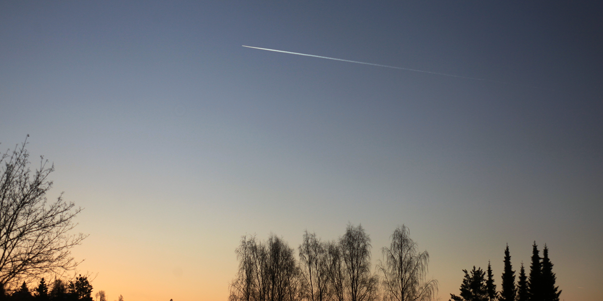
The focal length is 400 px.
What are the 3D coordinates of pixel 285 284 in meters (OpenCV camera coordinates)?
(-2.07, 17.35, 52.06)

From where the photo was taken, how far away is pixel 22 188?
19.9 m

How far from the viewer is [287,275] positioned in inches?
2061

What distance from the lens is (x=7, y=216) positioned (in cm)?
1950

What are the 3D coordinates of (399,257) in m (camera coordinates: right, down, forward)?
(11.15, 12.22, 45.69)

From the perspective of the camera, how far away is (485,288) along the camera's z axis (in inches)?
2456

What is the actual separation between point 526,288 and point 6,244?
69.1 m

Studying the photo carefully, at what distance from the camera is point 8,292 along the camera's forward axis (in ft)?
63.9

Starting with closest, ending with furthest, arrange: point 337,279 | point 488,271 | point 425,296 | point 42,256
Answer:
point 42,256 → point 425,296 → point 337,279 → point 488,271

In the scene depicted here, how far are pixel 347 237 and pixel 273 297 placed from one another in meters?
12.4

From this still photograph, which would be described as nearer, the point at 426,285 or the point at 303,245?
the point at 426,285

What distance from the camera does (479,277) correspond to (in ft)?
205

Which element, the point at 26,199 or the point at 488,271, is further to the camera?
the point at 488,271

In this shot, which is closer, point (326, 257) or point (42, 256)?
point (42, 256)

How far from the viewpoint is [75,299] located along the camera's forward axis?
101ft

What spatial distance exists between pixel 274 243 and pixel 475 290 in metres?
32.8

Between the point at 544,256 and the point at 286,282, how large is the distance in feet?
137

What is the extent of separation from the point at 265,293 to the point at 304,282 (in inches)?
211

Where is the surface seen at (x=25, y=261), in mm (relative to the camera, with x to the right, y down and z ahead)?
(-13091, 5273, 19062)

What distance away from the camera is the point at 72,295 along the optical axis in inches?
1219

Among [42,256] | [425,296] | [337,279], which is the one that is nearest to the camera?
[42,256]

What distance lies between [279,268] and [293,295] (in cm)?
385

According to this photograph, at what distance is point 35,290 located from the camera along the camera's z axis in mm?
18906
